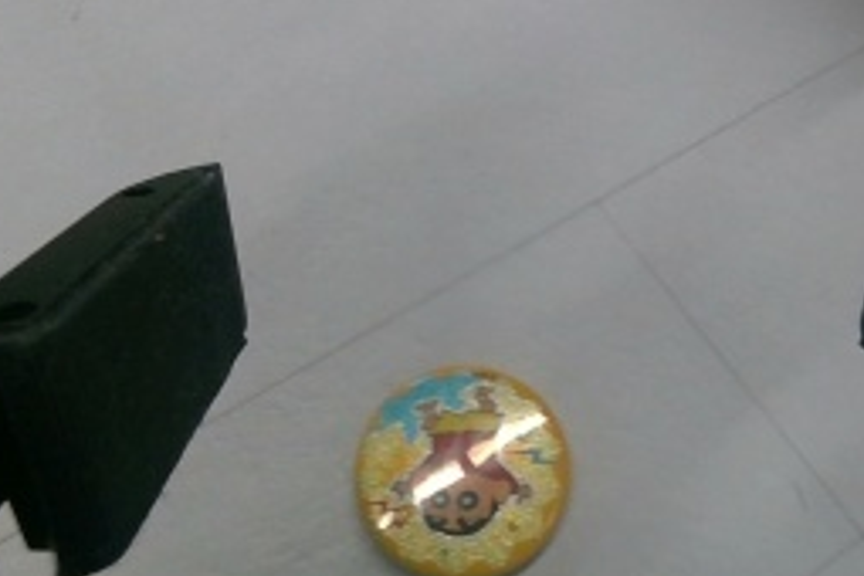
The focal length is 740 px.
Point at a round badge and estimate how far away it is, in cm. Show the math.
Pixel: (462, 465)
Edge pixels: (357, 476), (567, 476)
Span in the image = 567 − 357 = 210 px
True span ≈ 4.2 cm
Depth = focal length × true span ÷ span in the image = 740 × 4.2 ÷ 210 = 14.8 cm
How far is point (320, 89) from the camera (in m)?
0.20
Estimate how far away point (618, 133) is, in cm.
19.0
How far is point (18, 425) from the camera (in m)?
0.06
